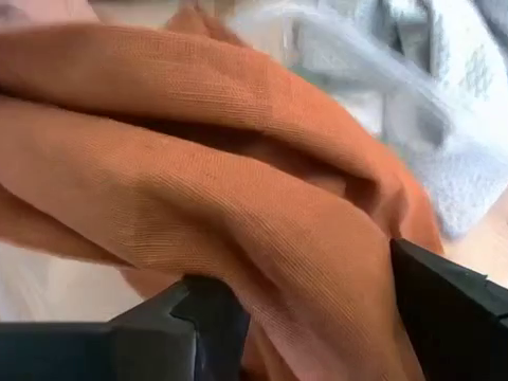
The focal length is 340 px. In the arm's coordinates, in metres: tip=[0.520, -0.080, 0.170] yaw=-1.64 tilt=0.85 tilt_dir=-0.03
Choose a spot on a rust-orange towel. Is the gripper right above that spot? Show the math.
Rust-orange towel: pixel (308, 266)
Where the gripper would land: (323, 252)
Offset right in the picture: about -0.005 m
Offset up in the picture: about -0.013 m
Picture right, in the arm's axes = (cos(yaw), sin(yaw)) = (cos(-1.64), sin(-1.64)) = (-0.069, -0.998)
Picture up, in the arm's axes = (-sin(yaw), cos(yaw)) = (0.998, -0.069)
Move = offset right * picture right + offset up * picture up = -0.005 * (-0.069, -0.998) + (-0.013) * (0.998, -0.069) = (-0.013, 0.006) m
Goal = tip + move = (0.520, -0.080) + (-0.013, 0.006) = (0.507, -0.074) m
Distance to move = sqrt((-0.013)^2 + 0.006^2) = 0.014 m
Lined up (within 0.02 m)? 0.014 < 0.02, so yes
